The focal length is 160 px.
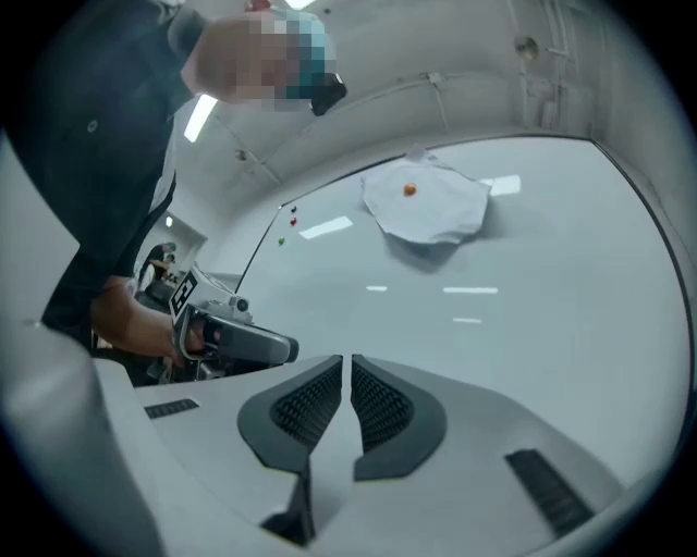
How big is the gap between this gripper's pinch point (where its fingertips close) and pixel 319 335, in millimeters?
186

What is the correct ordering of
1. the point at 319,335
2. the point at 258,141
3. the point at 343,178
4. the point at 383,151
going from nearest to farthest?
the point at 319,335
the point at 343,178
the point at 383,151
the point at 258,141

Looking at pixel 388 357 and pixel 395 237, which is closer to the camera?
pixel 388 357

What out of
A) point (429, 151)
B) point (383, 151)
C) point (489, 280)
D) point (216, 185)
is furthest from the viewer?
point (216, 185)

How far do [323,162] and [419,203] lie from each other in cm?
198.4

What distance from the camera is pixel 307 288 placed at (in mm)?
352

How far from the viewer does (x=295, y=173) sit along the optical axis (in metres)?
1.96

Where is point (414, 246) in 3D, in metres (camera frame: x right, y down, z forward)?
(0.108, -0.050, 0.260)

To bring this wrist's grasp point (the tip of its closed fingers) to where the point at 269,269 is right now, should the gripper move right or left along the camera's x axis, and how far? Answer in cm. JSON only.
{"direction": "left", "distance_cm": 24.5}

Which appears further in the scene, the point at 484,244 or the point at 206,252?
the point at 206,252

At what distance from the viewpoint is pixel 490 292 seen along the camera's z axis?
0.17 meters

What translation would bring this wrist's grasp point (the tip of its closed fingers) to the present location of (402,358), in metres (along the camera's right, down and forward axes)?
(0.076, 0.053, 0.088)

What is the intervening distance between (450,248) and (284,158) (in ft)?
7.65

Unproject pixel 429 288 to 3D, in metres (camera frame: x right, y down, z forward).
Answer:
(0.113, 0.017, 0.217)

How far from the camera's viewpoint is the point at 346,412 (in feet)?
0.63

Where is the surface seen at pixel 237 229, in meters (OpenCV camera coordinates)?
(-1.680, -0.721, 2.167)

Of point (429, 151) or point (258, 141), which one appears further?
point (258, 141)

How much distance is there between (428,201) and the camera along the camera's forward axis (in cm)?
28.1

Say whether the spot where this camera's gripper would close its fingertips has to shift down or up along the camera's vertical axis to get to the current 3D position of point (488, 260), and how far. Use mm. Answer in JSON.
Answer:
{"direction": "up", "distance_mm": 75}

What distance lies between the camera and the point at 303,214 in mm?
540

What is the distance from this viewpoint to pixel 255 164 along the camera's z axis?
1839 millimetres

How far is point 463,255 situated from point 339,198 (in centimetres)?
37.7

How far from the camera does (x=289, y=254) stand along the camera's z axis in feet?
1.52

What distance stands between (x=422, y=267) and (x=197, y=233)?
3.80 meters

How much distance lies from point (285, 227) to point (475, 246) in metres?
0.57

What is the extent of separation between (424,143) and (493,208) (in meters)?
1.47

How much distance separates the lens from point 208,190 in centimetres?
240.2
